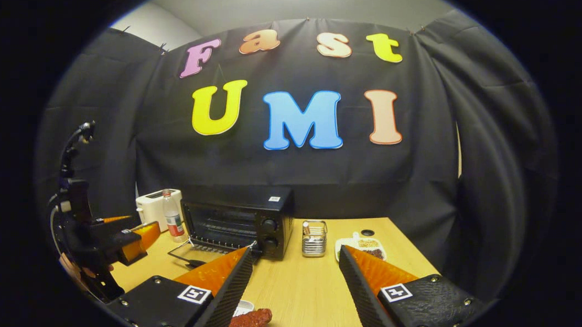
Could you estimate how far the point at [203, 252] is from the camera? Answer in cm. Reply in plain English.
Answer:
Estimated at 42.7 centimetres.
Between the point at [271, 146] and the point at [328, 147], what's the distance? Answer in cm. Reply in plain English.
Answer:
Straight line: 24.3 centimetres.
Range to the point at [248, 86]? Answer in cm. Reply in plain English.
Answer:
That's 77.7 centimetres.
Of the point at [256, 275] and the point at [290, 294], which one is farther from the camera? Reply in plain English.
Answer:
That's the point at [256, 275].
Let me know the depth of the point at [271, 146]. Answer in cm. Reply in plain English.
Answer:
It's roughly 77.0 centimetres from the lens.
